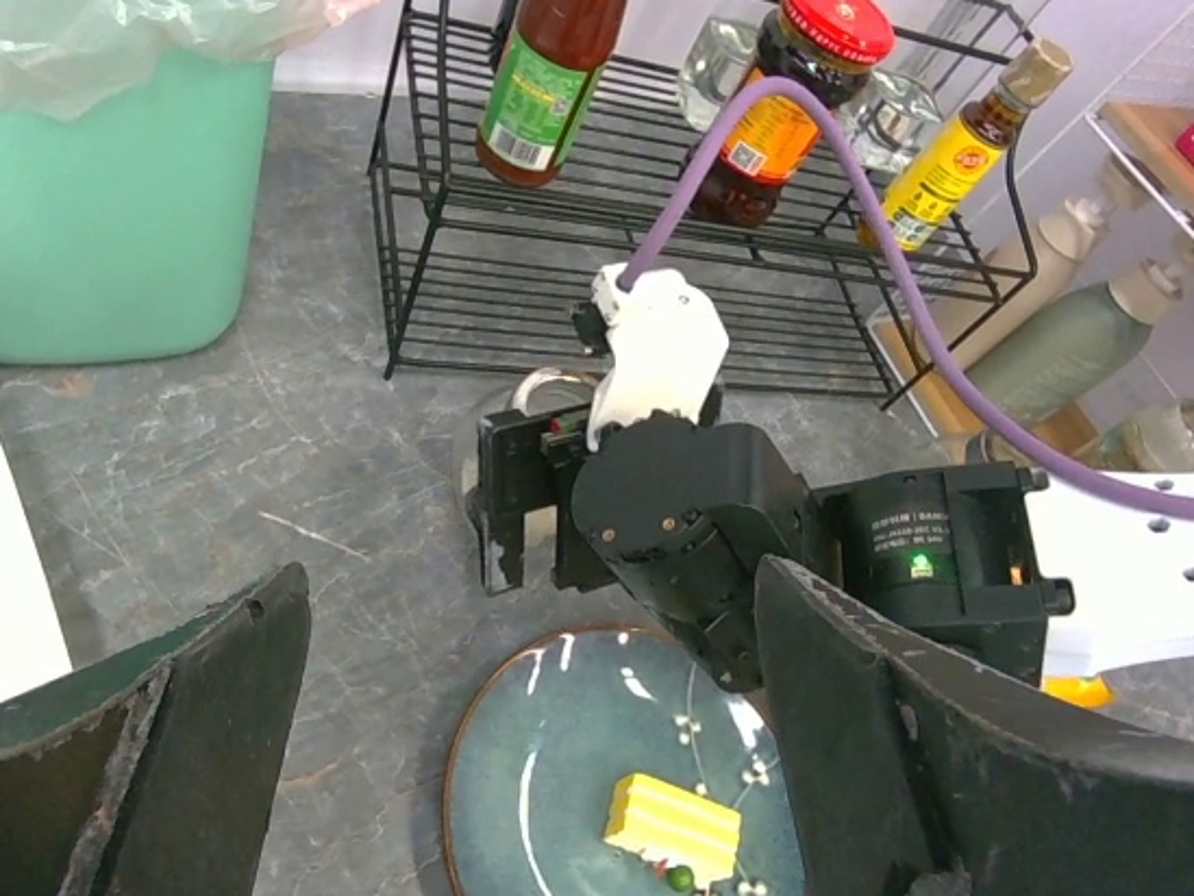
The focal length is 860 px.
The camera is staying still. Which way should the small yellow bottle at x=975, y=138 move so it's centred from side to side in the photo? Left
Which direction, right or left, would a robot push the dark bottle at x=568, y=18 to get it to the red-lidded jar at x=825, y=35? Right
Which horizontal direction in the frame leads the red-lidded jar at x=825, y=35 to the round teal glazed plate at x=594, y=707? Left
